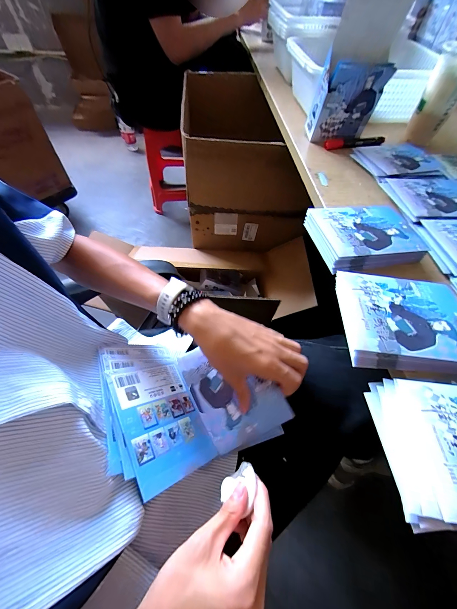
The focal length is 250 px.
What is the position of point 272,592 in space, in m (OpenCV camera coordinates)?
(0.119, 0.778, 0.680)

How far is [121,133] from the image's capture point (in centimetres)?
201.2

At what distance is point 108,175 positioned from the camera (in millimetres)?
1803

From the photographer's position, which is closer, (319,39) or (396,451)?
(396,451)

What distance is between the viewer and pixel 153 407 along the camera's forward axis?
309mm

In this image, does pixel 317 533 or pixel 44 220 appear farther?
pixel 317 533

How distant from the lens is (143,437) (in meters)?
0.28

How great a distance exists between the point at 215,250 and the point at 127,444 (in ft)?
2.44

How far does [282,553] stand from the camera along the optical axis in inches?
29.26

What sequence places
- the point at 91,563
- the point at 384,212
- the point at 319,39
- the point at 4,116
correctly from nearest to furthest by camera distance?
1. the point at 91,563
2. the point at 384,212
3. the point at 319,39
4. the point at 4,116

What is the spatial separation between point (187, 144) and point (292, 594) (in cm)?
121.9

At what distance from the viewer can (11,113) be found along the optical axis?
3.392ft

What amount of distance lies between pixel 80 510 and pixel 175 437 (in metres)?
0.11

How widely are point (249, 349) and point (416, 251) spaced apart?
266 mm

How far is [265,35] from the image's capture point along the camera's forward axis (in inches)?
37.97

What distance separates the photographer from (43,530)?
0.670 feet

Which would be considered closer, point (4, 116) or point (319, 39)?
point (319, 39)

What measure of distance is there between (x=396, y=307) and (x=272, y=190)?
55.5 centimetres

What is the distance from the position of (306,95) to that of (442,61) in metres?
0.26

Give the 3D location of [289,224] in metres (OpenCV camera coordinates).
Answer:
(0.197, -0.258, 0.815)

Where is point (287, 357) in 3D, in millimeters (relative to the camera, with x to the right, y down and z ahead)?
(70, 63, 302)

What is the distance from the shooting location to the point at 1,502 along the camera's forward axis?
0.19 m

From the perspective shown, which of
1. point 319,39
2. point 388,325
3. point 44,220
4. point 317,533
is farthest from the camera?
point 317,533
